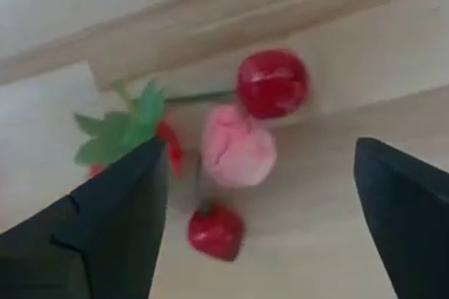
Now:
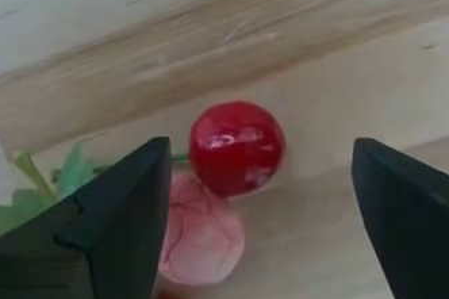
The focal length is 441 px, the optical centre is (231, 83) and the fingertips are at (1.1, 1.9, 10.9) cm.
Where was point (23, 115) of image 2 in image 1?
[112, 56]
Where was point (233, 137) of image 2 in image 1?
[269, 79]
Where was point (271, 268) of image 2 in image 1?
[298, 183]
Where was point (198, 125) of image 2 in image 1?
[242, 68]
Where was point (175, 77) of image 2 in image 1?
[226, 31]
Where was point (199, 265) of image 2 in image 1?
[240, 172]
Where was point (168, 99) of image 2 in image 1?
[222, 47]
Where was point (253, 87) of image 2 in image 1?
[290, 38]
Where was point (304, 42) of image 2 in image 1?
[329, 6]
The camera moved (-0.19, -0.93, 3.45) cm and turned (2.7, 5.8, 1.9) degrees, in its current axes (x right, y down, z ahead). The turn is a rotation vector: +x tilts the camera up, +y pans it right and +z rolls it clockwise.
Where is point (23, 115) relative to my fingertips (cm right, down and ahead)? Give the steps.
In image 1: (112, 56)
Lens distortion: small
Without the rotation = (112, 56) rotated by (-2.7, -5.8, -1.9) degrees = (62, 81)
Shift in x = 62 - 23 = 39 px
Pixels from centre = 62 - 231 = -169 px
Depth = (focal length · move right - pixels from centre · move ahead) / shift = (441 · (-0.19) - (-169) · 3.45) / 39 = (-83.79 - (-583.05)) / 39 = 499.26 / 39 = 12.8 cm
Right of the camera = (x - centre x) · depth / focal length = (23 - 231) · 12.8 / 441 = -6.0 cm
Down from the camera = (y - centre y) · depth / focal length = (115 - 83) · 12.8 / 441 = 0.9 cm
Offset = (right, down, depth) - fingertips = (-6.0, 0.9, 12.8) - (1.1, 1.9, 10.9) = (-7.1, -1.0, 1.9) cm
Would the fingertips close on that exact spot? no
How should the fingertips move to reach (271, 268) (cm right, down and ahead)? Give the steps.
In image 1: (298, 183)
Lens distortion: small
Without the rotation = (298, 183) rotated by (-2.7, -5.8, -1.9) degrees = (257, 202)
Shift in y = 202 - 268 = -66 px
Pixels from centre = 202 - 83 = 119 px
Depth = (focal length · move down - pixels from centre · move ahead) / shift = (441 · (-0.93) - 119 · 3.45) / (-66) = (-410.13 - 410.55) / (-66) = -820.68 / (-66) = 12.4 cm
Right of the camera = (x - centre x) · depth / focal length = (271 - 231) · 12.4 / 441 = 1.1 cm
Down from the camera = (y - centre y) · depth / focal length = (268 - 83) · 12.4 / 441 = 5.2 cm
Offset = (right, down, depth) - fingertips = (1.1, 5.2, 12.4) - (1.1, 1.9, 10.9) = (0.0, 3.3, 1.5) cm
Would the fingertips close on that exact spot? no
